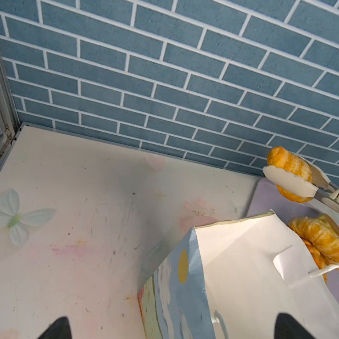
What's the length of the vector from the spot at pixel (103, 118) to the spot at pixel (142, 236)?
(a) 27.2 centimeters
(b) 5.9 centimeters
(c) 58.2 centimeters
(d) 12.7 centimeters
(a)
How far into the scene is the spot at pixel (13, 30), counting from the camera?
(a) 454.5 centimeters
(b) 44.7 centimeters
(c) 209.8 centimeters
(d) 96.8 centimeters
(b)
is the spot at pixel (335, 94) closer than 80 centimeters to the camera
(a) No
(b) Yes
(b)
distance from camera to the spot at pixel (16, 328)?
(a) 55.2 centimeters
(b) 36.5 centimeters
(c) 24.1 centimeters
(b)
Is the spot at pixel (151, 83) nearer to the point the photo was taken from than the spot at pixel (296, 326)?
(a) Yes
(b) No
(b)
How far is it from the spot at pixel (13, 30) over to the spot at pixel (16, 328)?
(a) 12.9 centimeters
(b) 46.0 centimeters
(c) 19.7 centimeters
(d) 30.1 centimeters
(b)
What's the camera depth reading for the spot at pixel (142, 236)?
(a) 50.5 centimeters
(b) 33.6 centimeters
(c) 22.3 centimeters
(a)
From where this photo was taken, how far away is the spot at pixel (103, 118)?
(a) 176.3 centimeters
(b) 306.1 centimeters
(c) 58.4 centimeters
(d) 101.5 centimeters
(c)
